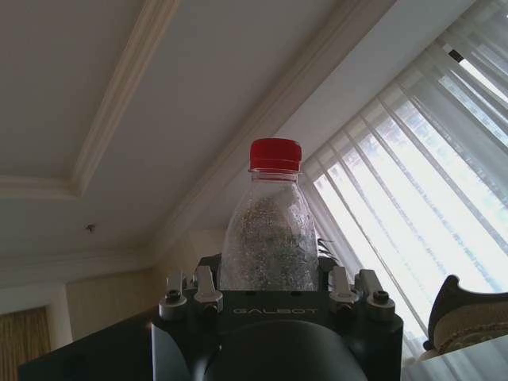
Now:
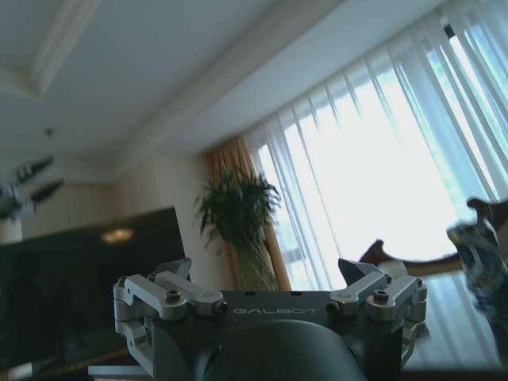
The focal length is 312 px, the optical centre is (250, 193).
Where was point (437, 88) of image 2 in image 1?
[462, 109]
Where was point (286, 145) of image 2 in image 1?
[318, 195]
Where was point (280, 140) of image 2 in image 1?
[311, 192]
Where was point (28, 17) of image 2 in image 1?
[70, 127]
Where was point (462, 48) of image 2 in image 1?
[476, 68]
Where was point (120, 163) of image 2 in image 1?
[158, 244]
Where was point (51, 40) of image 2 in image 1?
[89, 141]
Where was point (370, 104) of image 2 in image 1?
[395, 139]
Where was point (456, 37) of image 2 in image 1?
[465, 60]
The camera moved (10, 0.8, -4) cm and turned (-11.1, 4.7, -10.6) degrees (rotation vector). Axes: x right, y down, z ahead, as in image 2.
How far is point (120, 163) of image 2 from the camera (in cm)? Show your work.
Same point in image 1: (158, 244)
Lens distortion: small
Without the rotation = (158, 244) rotated by (11.1, -4.7, 10.6) degrees = (128, 163)
Shift in x = 128 - 120 = 8 px, too small to triangulate
Estimated depth ≈ 329.4 cm
